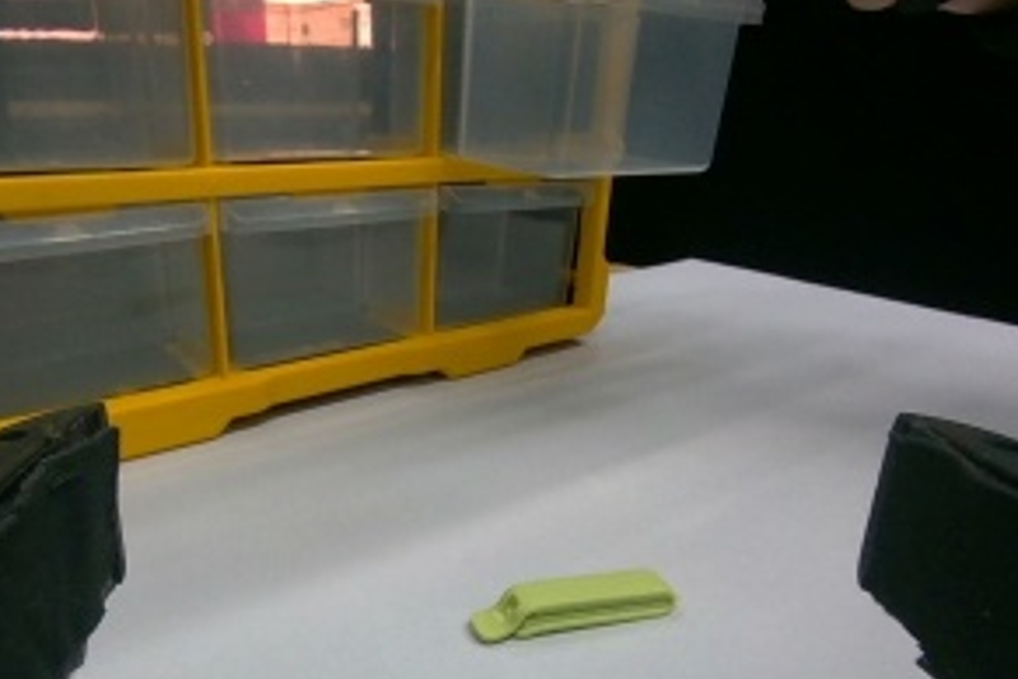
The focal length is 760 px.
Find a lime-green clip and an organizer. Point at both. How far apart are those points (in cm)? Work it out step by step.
Lime-green clip: pixel (550, 607), depth ≈ 22.5 cm
Organizer: pixel (194, 208), depth ≈ 31.8 cm
Difference in the image plane ≈ 19.6 cm
Depth difference = 31.8 − 22.5 = 9.3 cm
Straight-line distance = √(difference in the image plane² + depth difference²) = √(19.6² + 9.3²) = 21.7 cm
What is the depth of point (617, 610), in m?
0.234
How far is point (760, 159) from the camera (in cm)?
95.1
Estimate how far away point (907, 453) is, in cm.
8.5
